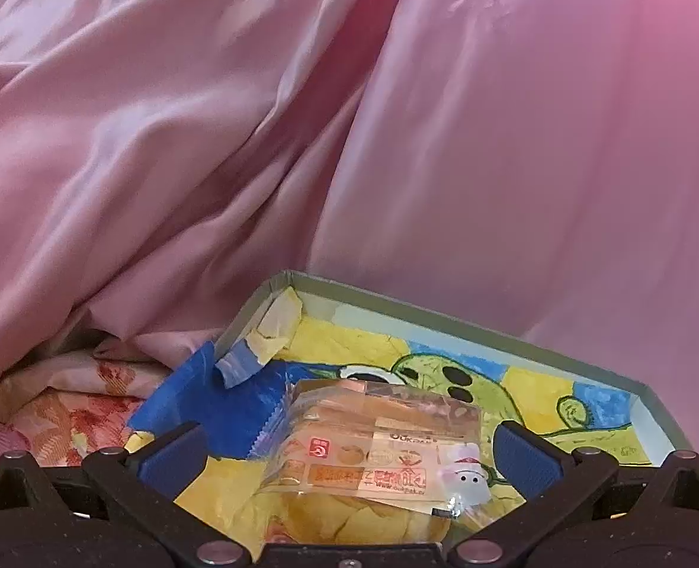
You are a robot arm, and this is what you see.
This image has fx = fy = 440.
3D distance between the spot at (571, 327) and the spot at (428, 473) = 301mm
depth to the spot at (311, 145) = 333mm
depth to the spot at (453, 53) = 279mm
